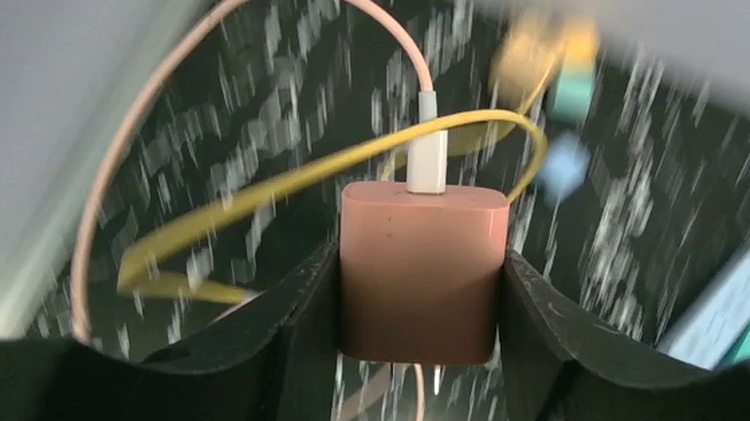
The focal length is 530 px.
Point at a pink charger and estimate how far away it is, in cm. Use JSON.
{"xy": [421, 255], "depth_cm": 12.6}
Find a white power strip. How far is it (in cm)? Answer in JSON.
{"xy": [738, 292], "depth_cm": 55.3}
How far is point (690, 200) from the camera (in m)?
0.610
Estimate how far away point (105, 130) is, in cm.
49.7
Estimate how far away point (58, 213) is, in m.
0.466
